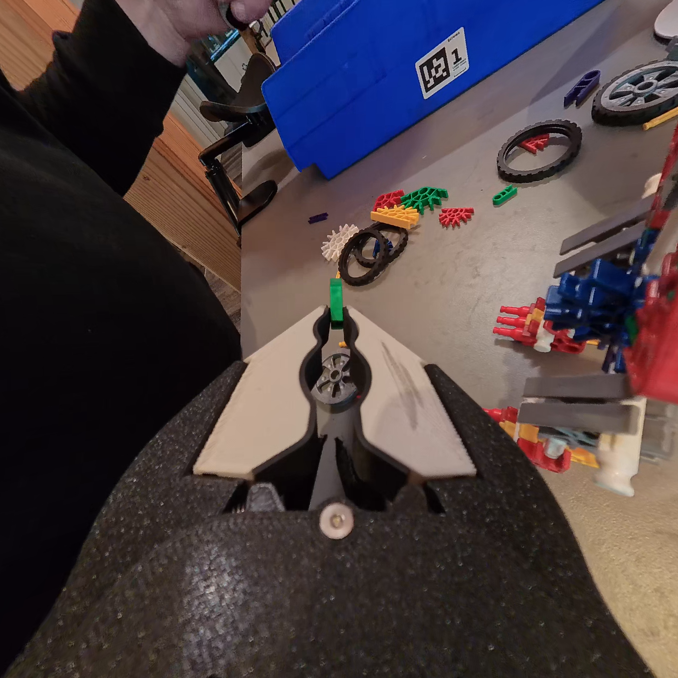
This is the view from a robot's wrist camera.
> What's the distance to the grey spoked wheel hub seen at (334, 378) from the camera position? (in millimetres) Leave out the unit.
191
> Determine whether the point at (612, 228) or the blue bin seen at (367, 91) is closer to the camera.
point at (612, 228)
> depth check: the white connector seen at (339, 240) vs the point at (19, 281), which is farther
white connector seen at (339, 240)
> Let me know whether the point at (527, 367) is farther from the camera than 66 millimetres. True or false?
true
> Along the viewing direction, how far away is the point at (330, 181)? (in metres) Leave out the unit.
0.317
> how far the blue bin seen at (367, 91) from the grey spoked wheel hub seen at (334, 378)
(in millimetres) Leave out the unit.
253
